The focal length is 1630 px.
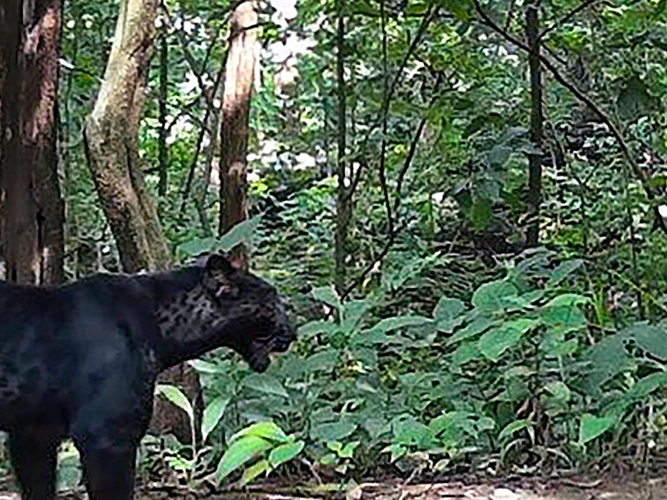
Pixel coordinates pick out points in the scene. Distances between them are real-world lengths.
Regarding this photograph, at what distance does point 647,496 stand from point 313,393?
4.56 ft

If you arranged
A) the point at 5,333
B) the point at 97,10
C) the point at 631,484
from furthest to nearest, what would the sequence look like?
the point at 97,10, the point at 631,484, the point at 5,333

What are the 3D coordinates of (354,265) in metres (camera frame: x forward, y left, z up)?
(9.87, -0.12, -0.10)

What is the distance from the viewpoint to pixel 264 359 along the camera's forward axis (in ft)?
18.4

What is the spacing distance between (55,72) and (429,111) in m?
2.49

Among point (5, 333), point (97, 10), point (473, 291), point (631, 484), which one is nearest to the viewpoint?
point (5, 333)

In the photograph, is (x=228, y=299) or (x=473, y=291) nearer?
(x=228, y=299)

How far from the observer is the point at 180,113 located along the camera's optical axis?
1314cm

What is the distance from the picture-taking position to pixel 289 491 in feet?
20.6

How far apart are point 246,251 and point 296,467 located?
1106 mm

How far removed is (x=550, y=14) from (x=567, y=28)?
0.96 ft

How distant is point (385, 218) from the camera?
1088 cm

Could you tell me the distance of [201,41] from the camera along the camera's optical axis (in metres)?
12.5

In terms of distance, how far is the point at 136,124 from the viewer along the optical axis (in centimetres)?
645

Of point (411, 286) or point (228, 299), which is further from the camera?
point (411, 286)

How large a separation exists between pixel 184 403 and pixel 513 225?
3.36m

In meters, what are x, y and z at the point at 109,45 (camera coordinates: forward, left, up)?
(9.71, 1.33, 1.22)

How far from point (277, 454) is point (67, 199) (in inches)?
203

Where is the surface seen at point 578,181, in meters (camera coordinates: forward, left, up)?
(9.81, -1.43, 0.40)

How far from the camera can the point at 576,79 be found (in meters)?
9.32

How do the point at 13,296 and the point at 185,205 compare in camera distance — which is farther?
the point at 185,205

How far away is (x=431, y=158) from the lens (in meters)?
10.3

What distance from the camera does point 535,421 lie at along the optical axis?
22.1 ft
